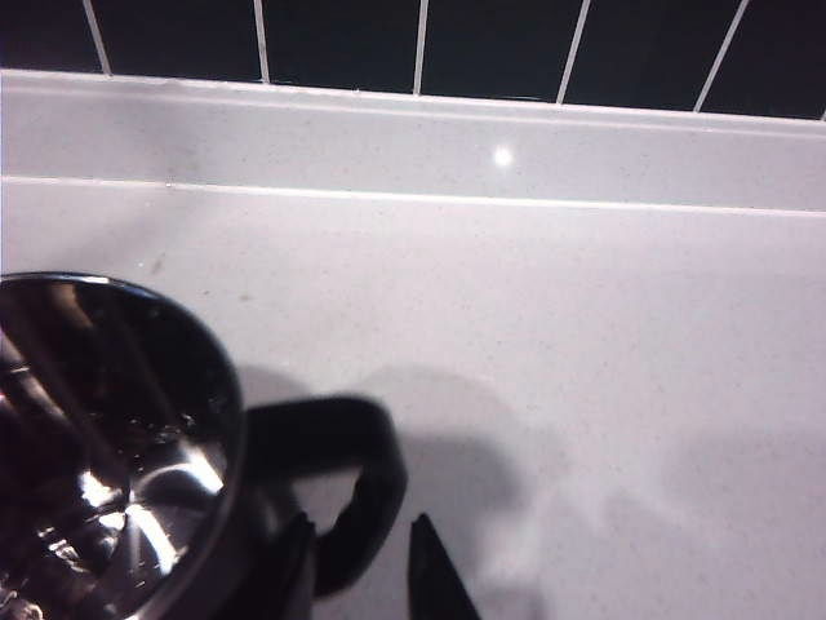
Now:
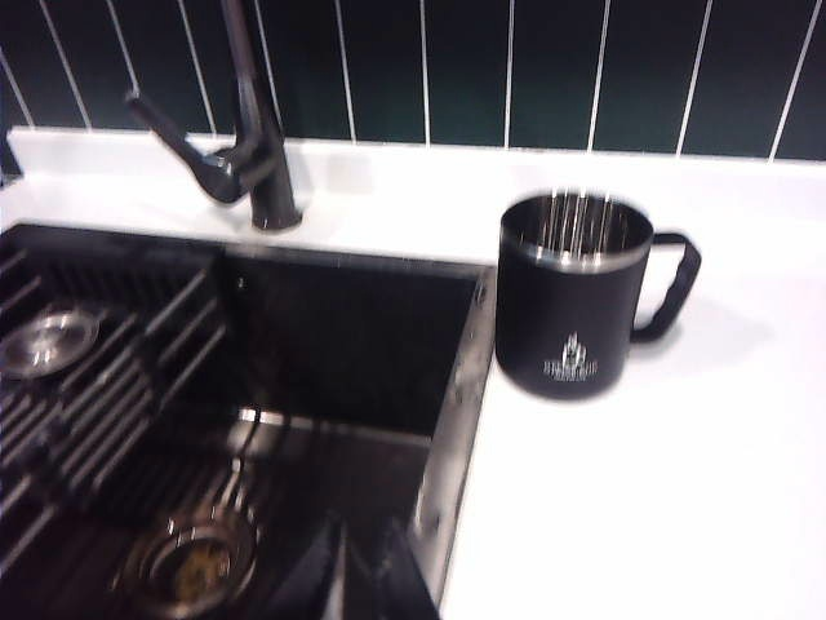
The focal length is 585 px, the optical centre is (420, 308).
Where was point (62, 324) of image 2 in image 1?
out of view
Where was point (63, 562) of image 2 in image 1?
out of view
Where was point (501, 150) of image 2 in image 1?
[98, 80]
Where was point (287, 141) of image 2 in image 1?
out of view
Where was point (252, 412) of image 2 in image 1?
out of view
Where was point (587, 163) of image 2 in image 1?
[263, 109]
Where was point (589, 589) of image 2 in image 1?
out of view
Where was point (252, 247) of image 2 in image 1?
out of view
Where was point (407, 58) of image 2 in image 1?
out of view
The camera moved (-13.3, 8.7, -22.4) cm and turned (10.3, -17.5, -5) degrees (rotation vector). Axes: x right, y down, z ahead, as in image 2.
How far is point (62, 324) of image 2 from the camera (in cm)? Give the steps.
Match in image 1: out of view, so can't triangulate
Depth by eye ≈ 53.5 cm
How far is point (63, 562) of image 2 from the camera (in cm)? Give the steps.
Match in image 1: out of view, so can't triangulate
Depth by eye ≈ 51.8 cm
